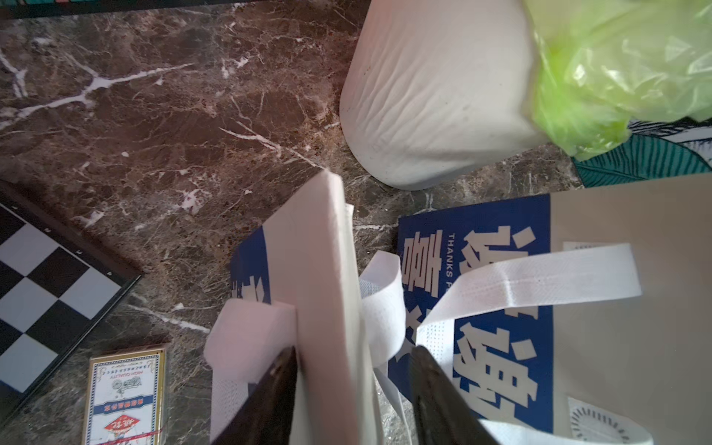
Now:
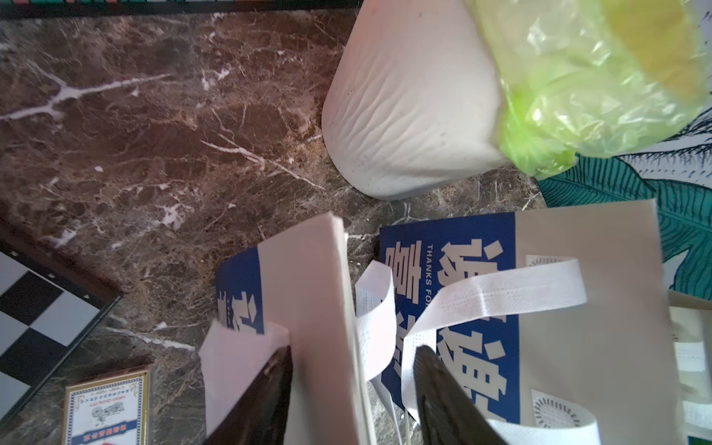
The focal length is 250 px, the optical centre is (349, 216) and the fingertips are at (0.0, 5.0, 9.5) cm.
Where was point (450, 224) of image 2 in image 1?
[474, 210]
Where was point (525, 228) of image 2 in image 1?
[563, 211]
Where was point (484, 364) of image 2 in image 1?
[511, 365]
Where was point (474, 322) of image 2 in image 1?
[500, 317]
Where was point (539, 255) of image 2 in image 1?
[579, 241]
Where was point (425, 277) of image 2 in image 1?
[446, 268]
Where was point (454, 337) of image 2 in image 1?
[476, 334]
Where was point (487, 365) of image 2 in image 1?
[515, 367]
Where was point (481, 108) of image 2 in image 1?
[511, 73]
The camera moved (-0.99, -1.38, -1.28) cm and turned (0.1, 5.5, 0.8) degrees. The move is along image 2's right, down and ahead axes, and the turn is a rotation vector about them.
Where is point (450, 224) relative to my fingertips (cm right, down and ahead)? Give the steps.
In image 1: (474, 210)
Lens distortion: small, but non-square pixels can throw off triangulation
Depth ≈ 26.7 cm
Right of the camera = (x − centre x) × depth / focal length = (450 − 349) × 26.7 / 250 = 10.8 cm
Down from the camera = (y − centre y) × depth / focal length = (224 − 216) × 26.7 / 250 = 0.9 cm
From the fingertips = (right, down, depth) − fingertips = (10.8, 0.9, 26.7) − (0.0, 5.0, 9.5) = (10.8, -4.1, 17.2) cm
Between the fingers? no
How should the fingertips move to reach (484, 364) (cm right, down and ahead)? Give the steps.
In image 1: (511, 365)
Lens distortion: small
Without the rotation = (511, 365) rotated by (-0.1, -5.5, -0.8) degrees = (481, 355)
Disparity in y = 355 − 364 = -9 px, too small to triangulate
Depth ≈ 21.6 cm
Right of the camera ≈ 11.7 cm
Down from the camera ≈ 12.0 cm
From the fingertips = (right, down, depth) − fingertips = (11.7, 12.0, 21.6) − (0.0, 5.0, 9.5) = (11.7, 7.0, 12.1) cm
Between the fingers? no
